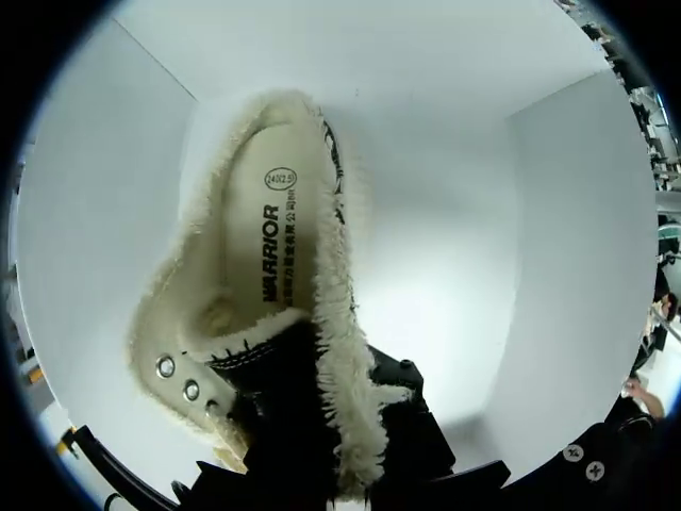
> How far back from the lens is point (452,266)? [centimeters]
15.3
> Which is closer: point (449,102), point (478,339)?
point (449,102)
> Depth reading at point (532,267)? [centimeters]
14.0
